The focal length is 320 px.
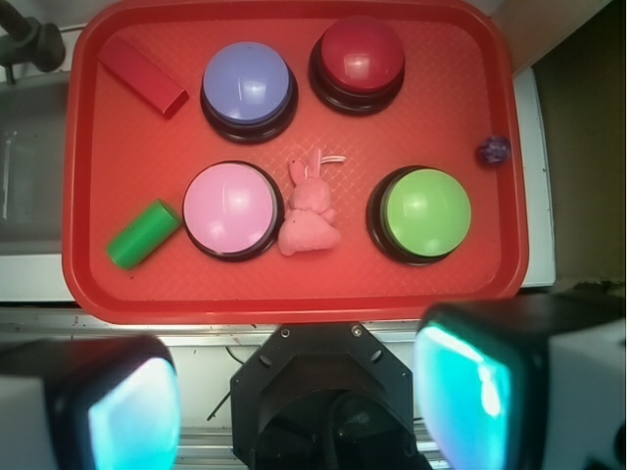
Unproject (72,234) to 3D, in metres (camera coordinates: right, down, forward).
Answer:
(-0.195, -0.005, 0.269)

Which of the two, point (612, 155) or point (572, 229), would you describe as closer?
point (612, 155)

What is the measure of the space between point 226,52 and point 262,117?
0.206 feet

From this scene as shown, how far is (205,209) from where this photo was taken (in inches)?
9.77

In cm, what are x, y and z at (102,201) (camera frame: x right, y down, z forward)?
(-17.8, -3.5, 28.7)

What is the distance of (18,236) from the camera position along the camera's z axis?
0.29 metres

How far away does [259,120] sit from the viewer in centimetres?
26.4

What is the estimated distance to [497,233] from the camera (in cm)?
29.3

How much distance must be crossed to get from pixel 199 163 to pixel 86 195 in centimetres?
10.6

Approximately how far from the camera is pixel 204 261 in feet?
0.94

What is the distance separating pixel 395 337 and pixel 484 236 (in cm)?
12.4

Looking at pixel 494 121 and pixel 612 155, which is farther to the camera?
pixel 494 121

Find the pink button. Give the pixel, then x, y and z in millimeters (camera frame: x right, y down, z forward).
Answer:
(233,208), at (-49, -24, 248)

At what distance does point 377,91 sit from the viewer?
268 mm

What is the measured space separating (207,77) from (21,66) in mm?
218

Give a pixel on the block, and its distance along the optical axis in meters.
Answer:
[143,234], 0.256 meters

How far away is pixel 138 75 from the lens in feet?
0.92

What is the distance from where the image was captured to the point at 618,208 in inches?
9.36
